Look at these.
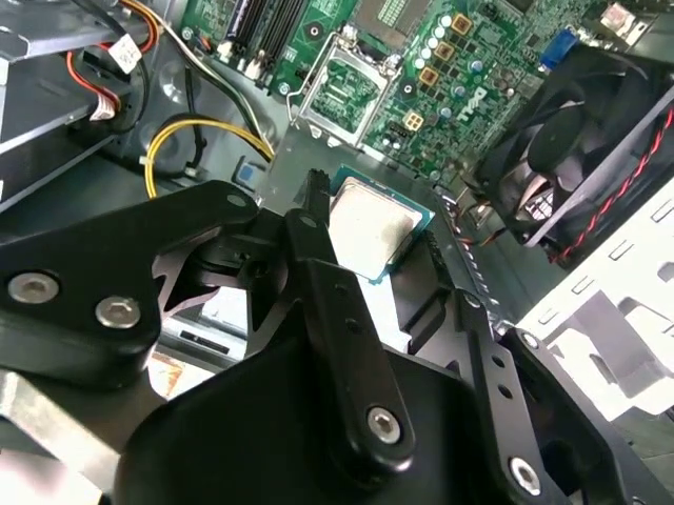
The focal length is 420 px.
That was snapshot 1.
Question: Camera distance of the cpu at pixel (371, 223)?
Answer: 5.7 inches.

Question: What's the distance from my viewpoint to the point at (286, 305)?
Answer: 3.7 inches.

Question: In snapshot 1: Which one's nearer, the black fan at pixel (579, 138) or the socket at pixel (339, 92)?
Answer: The black fan.

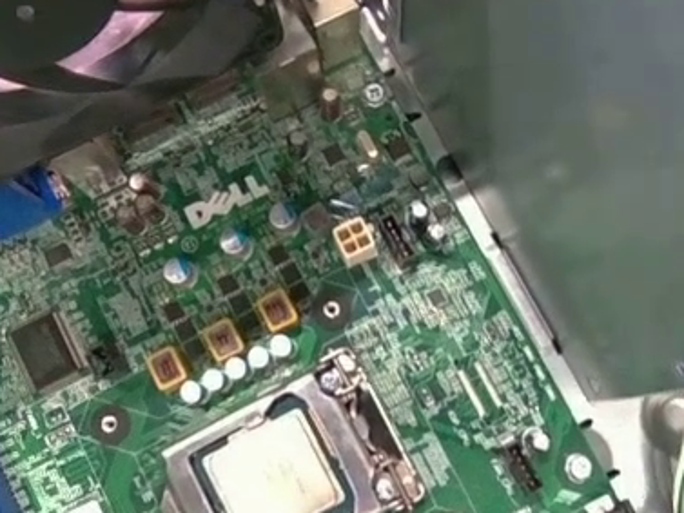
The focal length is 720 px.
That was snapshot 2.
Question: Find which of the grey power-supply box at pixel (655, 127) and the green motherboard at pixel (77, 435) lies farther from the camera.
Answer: The green motherboard.

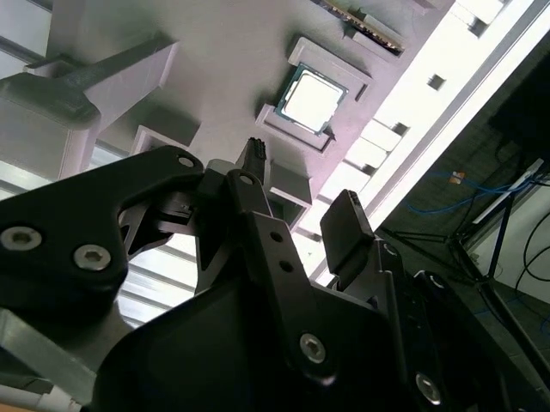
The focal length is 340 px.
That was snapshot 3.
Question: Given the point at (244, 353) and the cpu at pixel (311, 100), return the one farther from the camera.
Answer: The cpu at pixel (311, 100).

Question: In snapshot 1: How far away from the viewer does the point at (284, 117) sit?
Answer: 12.4 inches.

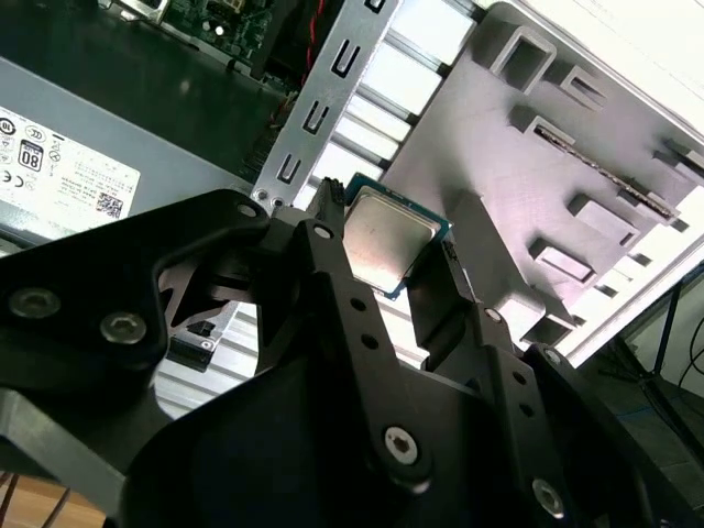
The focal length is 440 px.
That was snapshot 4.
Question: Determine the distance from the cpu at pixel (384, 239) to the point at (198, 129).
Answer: 8.3 inches.

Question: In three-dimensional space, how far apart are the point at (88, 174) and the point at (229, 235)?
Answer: 4.8 inches.

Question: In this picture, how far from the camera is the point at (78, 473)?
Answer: 2.4 inches.

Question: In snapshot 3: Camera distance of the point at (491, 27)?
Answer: 8.7 inches.

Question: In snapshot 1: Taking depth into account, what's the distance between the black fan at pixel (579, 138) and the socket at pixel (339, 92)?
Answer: 6.4 inches.

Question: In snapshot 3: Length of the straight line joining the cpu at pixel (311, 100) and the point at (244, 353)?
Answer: 7.5 inches.

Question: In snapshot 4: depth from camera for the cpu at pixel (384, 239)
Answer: 5.7 inches.

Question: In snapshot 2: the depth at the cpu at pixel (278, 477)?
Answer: 8.0 inches.

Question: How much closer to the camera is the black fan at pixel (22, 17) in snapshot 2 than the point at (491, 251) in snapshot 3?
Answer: 42.5 inches.

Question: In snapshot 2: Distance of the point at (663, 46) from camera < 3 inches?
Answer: Nope.

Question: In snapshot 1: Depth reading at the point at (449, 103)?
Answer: 11.8 inches.

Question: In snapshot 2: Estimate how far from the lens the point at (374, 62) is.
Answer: 9.5 inches.

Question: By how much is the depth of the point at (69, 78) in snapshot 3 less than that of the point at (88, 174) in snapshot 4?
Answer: 2.4 inches.

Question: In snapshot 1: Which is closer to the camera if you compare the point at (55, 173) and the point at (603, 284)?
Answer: The point at (603, 284).

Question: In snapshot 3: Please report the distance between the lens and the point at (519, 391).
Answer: 3.2 inches.

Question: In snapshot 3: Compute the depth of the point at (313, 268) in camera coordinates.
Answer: 13.2 inches.

